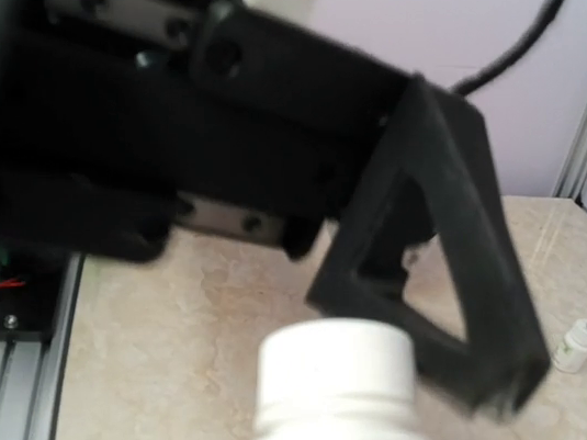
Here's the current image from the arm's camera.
I need the width of the white ribbed cap at column 325, row 359.
~13 mm
Estimate the physical length of the white ribbed cap at column 325, row 359 from the picture.
~27 mm
What's the distance between the bottle at column 573, row 351 and the round white cap at column 585, row 331?
~23 mm
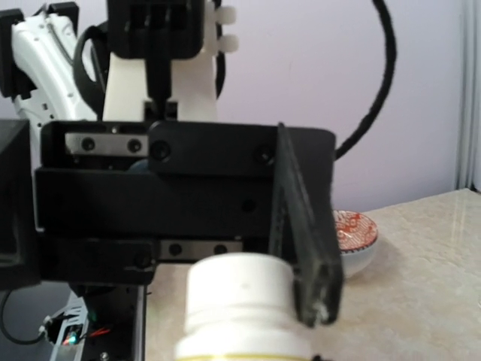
What's the distance between the white pill bottle at column 241, row 317 and the red-patterned bowl at column 356, row 229?
~546 mm
